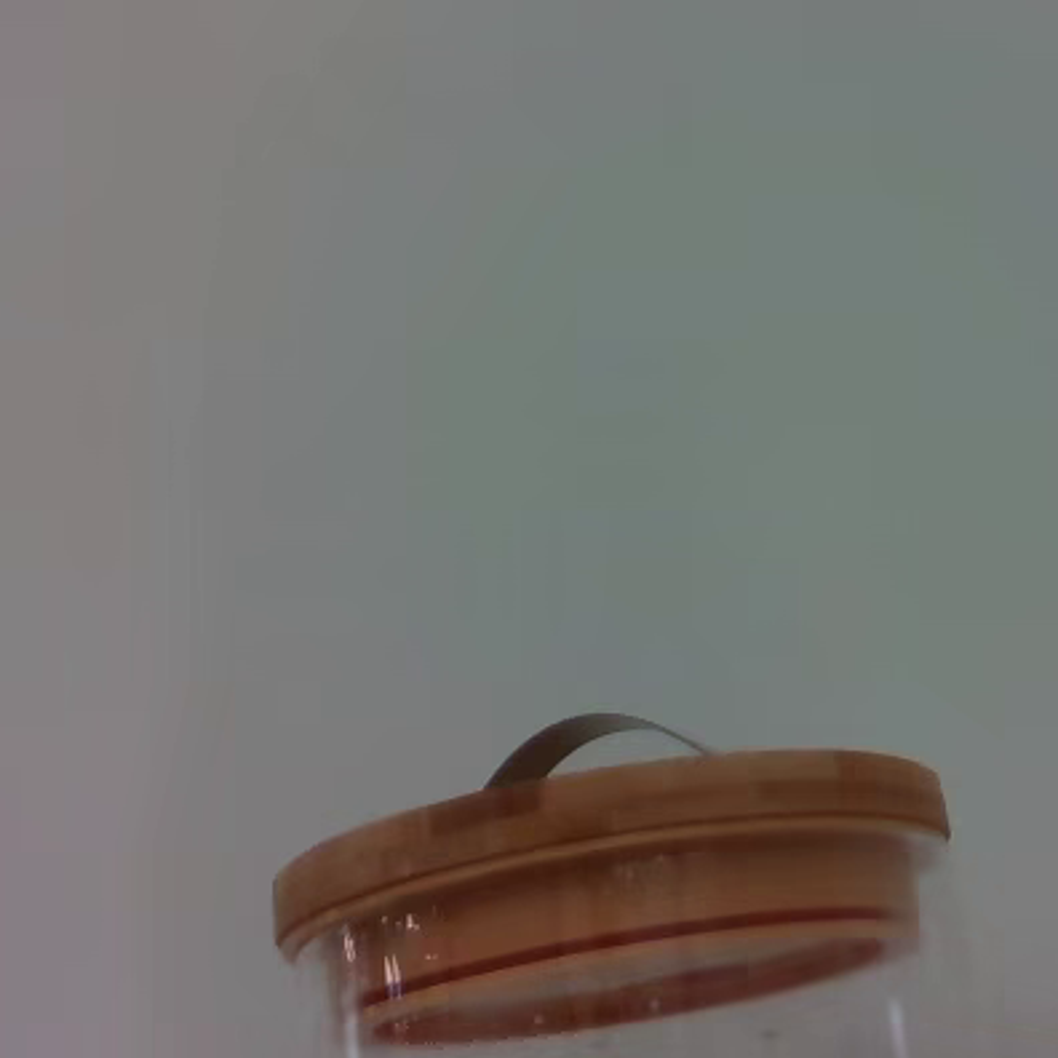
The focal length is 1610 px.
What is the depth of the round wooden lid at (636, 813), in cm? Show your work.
True size ≈ 13.3 cm
Edge pixels: (276, 880), (915, 763)
Apparent size = √((915 − 276)² + (880 − 763)²) = 650 px
Distance from the camera = focal length × true size ÷ apparent size = 1610 × 13.3 ÷ 650 = 32.9 cm
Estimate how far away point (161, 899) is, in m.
0.549
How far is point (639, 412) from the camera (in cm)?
51.1
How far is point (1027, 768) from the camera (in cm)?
44.6
